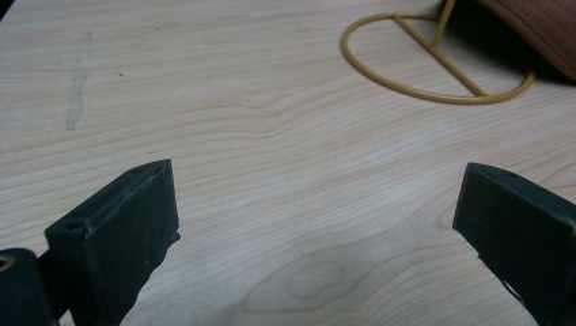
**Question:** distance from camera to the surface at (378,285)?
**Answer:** I'd say 11.8 centimeters.

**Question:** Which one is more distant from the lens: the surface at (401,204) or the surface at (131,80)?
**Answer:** The surface at (131,80) lies farther out.

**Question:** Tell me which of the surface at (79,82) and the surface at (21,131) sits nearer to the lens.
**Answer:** The surface at (21,131) is nearer the lens.

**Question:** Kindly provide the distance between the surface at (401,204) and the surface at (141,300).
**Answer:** My estimate is 12.2 centimeters.

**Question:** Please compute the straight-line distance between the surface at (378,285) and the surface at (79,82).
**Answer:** Estimated: 24.6 centimeters.

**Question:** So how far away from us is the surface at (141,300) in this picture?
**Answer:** I'd say 11.2 centimeters.

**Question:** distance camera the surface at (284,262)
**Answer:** It's roughly 12.4 centimeters from the lens.

